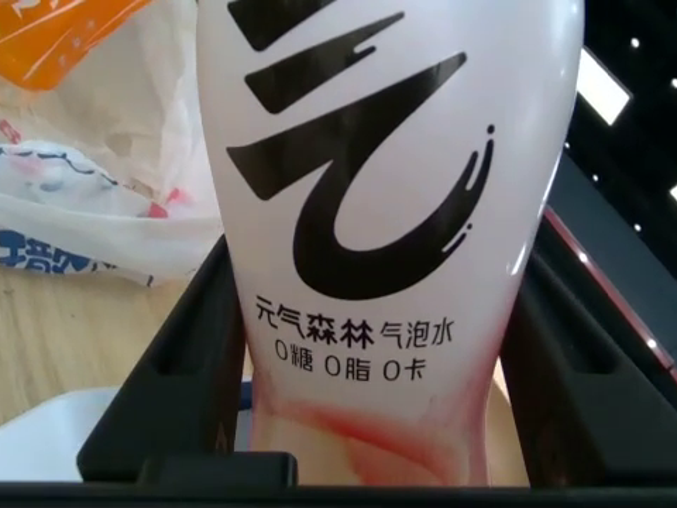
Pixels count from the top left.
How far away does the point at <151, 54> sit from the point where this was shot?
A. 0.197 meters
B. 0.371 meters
B
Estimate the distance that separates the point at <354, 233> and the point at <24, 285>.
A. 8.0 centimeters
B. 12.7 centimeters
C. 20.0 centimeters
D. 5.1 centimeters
C
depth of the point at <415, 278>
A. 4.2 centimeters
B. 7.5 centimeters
B
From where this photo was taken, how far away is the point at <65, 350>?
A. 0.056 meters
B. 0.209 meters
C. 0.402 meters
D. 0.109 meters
B
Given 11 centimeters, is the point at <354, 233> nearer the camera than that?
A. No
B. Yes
B
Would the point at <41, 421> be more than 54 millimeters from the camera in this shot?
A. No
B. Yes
B
